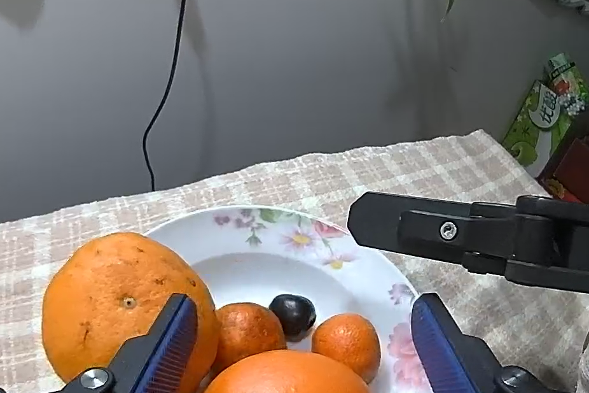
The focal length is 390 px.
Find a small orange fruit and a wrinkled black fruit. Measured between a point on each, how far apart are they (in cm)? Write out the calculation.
Small orange fruit: at (345, 336), depth ~ 17.2 cm
Wrinkled black fruit: at (296, 313), depth ~ 19.2 cm
Offset across the image ~ 2.4 cm
Depth offset = 19.2 - 17.2 = 2.0 cm
Straight-line distance = sqrt(offset across the image**2 + depth offset**2) = sqrt(2.4**2 + 2.0**2) = 3.1 cm
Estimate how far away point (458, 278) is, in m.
0.26
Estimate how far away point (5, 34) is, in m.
0.25
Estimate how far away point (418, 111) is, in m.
0.59
